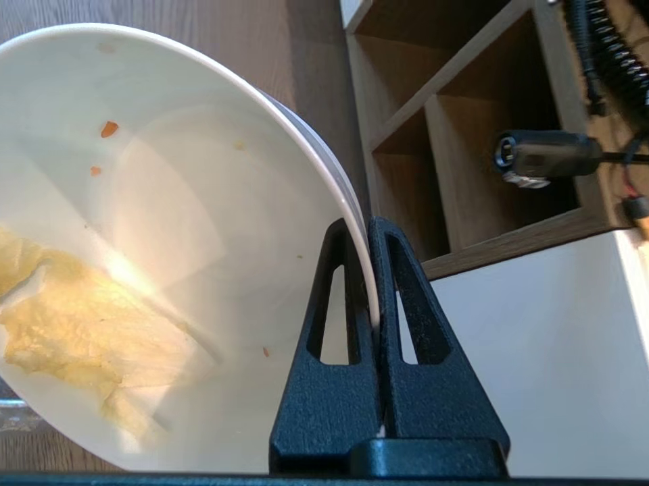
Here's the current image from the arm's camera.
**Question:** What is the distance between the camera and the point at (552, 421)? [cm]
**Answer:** Roughly 32.8 cm from the viewpoint.

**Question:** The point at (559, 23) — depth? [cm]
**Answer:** It's about 31.6 cm away.

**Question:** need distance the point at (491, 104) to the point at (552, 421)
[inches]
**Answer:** That's roughly 12.6 in.

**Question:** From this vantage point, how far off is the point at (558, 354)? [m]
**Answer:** Its depth is about 0.321 m.

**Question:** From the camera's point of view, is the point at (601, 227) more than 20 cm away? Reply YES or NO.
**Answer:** YES

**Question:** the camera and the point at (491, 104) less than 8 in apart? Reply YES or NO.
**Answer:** NO

